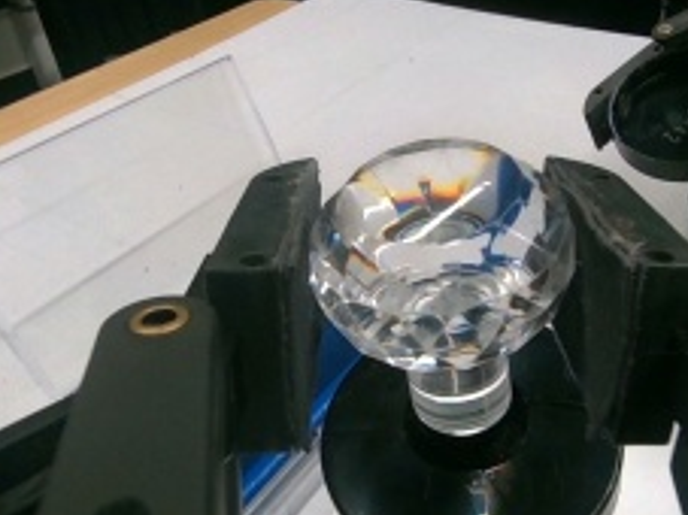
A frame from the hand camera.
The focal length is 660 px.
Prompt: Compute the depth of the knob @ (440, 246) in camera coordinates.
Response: 3.4 inches

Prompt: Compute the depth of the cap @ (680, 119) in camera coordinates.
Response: 8.9 inches

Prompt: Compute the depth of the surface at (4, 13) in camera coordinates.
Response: 62.0 inches

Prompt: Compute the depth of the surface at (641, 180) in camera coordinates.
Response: 14.0 inches

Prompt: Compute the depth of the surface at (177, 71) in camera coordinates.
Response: 20.2 inches

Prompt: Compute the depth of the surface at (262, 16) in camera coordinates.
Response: 24.6 inches

